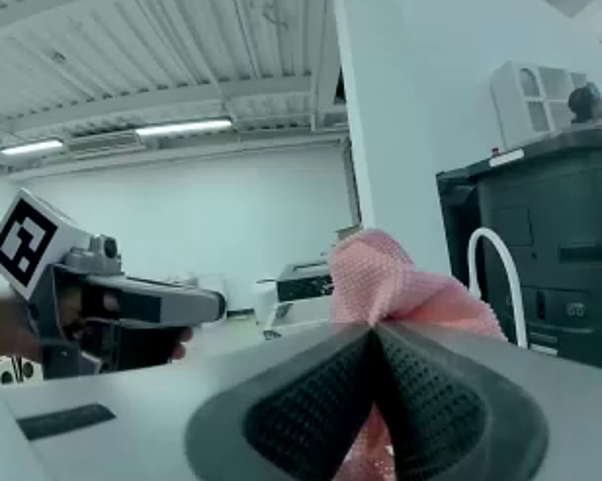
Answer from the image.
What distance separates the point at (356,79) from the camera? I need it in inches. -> 35.5 inches
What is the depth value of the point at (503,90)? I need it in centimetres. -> 171.6 centimetres
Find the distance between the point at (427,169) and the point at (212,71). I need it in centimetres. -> 265.0 centimetres
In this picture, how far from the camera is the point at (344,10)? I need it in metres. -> 0.900 metres
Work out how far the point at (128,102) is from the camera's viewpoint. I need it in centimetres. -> 296.5 centimetres
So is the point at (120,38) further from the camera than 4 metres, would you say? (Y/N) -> N
